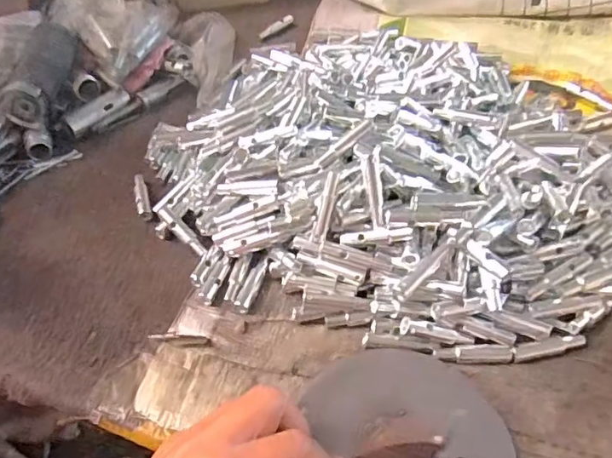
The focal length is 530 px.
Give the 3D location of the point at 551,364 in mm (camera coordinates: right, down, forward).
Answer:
(160, 91, 354)

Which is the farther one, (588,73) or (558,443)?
(588,73)

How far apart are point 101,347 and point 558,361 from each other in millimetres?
311

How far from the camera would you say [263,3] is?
0.709 m

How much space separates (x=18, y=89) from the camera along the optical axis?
47.7cm

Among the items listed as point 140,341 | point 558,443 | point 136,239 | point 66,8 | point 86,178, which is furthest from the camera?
point 66,8

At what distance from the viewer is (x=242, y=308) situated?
0.383m

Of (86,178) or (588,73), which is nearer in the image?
(86,178)

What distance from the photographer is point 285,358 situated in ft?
1.172

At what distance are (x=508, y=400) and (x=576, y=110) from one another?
1.057 feet

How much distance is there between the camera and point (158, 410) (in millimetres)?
329

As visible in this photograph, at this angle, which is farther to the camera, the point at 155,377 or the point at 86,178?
the point at 86,178

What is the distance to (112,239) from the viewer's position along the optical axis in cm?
44.0

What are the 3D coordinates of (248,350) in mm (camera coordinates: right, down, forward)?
(-41, 85, 362)

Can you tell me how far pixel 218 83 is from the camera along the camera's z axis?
0.592m

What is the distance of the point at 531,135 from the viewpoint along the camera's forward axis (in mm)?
450

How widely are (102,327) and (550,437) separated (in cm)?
30.6

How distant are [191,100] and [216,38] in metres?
0.095

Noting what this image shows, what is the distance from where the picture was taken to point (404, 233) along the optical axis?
1.212 ft

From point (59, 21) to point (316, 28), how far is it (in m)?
0.283

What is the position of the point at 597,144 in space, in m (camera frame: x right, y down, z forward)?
(0.257, -0.073, 0.496)

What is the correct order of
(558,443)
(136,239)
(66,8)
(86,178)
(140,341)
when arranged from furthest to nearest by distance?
(66,8)
(86,178)
(136,239)
(140,341)
(558,443)
